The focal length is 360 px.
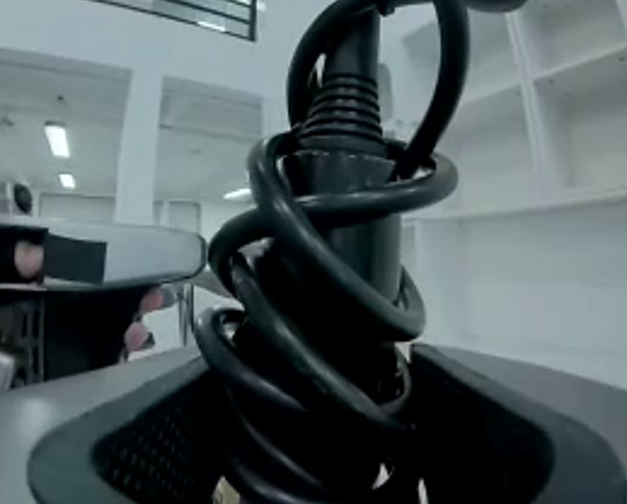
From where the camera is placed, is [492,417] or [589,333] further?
[589,333]

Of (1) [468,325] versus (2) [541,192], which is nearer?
(2) [541,192]

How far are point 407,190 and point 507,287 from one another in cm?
118.0

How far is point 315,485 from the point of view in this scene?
97 mm

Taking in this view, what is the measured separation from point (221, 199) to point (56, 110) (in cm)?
228.4

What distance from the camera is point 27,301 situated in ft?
0.54

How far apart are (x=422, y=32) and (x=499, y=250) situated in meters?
0.77

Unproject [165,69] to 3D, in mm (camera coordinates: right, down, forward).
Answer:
(-1001, -1174, 2130)

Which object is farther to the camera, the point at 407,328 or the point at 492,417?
the point at 407,328

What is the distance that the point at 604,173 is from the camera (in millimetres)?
814

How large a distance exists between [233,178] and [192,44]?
213.0 centimetres

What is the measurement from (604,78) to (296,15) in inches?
77.53

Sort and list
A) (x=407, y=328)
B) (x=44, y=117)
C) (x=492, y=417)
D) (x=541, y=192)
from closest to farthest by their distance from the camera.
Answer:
(x=492, y=417)
(x=407, y=328)
(x=541, y=192)
(x=44, y=117)

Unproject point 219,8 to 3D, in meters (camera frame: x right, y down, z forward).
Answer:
(-0.788, -1.913, 2.467)

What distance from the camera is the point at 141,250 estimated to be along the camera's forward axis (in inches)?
6.52

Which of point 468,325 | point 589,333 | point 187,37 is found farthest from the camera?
point 187,37

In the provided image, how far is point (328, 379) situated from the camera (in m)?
0.09

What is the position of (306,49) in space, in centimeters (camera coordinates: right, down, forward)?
(-0.2, -5.8, 9.4)

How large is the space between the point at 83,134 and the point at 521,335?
3.93 m

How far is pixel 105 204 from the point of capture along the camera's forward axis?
4.51 meters

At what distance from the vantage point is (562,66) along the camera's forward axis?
67.6cm

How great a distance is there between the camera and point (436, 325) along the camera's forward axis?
3.731ft

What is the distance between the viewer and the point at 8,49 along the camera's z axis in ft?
5.16
